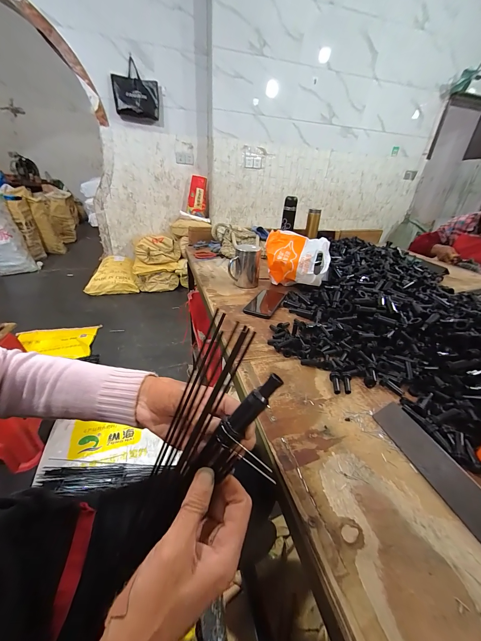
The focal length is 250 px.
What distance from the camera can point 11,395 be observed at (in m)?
0.31

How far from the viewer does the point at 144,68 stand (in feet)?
6.15

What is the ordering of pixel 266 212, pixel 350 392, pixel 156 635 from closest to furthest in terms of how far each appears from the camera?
pixel 156 635
pixel 350 392
pixel 266 212

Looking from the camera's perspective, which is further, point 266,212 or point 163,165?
point 266,212

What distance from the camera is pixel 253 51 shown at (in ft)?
6.08

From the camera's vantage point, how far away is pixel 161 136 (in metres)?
2.09

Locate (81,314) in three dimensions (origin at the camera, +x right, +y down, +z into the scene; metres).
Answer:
(-1.277, -0.052, 1.996)

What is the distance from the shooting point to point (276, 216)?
8.606 feet

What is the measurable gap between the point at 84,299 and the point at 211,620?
2.16 m

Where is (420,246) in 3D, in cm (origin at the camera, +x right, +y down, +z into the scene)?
(99.2, -40.7, 136.9)

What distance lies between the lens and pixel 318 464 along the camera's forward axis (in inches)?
12.01

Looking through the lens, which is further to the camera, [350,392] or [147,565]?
[350,392]

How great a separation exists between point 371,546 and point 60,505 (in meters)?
0.38

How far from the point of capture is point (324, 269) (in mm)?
697

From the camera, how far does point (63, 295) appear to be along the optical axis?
2.16 metres

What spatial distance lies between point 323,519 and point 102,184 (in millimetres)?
2707

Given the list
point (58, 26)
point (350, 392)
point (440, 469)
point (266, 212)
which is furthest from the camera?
point (266, 212)

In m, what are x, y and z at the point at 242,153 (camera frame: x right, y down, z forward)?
(0.014, -1.512, 2.243)

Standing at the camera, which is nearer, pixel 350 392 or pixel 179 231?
pixel 350 392

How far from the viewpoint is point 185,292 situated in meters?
2.40

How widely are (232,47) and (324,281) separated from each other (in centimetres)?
219.8

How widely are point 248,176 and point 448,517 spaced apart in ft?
8.35

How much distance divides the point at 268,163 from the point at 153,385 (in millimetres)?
2574
